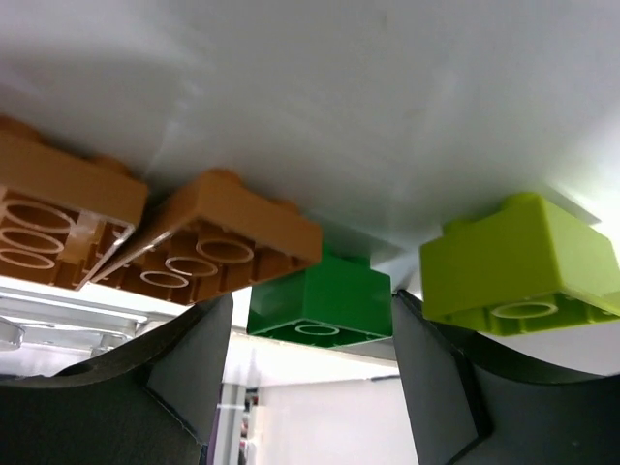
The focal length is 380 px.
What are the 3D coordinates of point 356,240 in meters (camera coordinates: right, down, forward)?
(0.011, 0.001, 0.104)

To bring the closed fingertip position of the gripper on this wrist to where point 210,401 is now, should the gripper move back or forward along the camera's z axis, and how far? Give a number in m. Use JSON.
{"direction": "back", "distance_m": 0.034}

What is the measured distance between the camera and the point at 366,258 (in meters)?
0.115

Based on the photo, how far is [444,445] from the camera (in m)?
0.088

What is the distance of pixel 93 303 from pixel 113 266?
0.108 meters

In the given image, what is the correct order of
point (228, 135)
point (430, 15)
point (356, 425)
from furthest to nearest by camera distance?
point (356, 425) > point (228, 135) > point (430, 15)

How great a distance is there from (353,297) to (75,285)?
0.268 feet

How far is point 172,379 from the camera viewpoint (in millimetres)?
85

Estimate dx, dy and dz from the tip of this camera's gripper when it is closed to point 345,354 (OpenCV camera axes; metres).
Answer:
(0.021, 0.055, 0.100)

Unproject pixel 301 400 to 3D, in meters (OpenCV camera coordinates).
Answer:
(-0.017, 0.176, 0.410)

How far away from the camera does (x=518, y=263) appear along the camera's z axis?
7.5 cm

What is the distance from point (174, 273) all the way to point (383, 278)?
5.9 cm

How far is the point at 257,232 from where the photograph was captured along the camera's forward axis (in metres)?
0.076

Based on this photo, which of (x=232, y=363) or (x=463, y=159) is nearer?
(x=463, y=159)

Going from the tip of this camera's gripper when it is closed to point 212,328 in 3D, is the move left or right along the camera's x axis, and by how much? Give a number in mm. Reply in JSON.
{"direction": "left", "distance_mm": 29}

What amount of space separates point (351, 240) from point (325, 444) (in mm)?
320

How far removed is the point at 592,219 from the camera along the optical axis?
88 mm

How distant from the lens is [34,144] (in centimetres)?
6.5

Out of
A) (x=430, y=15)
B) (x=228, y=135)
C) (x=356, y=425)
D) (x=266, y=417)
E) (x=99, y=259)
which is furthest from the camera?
(x=266, y=417)

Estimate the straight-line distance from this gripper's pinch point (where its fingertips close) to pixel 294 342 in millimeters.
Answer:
33

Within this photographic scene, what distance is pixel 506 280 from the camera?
0.250 ft

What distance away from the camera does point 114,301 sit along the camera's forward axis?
0.179 m

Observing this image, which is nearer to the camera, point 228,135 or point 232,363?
point 228,135

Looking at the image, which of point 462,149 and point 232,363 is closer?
point 462,149

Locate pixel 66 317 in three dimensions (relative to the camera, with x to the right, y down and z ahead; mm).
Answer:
(-119, 38, 179)

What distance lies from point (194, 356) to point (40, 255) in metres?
0.046

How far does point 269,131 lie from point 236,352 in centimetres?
22.3
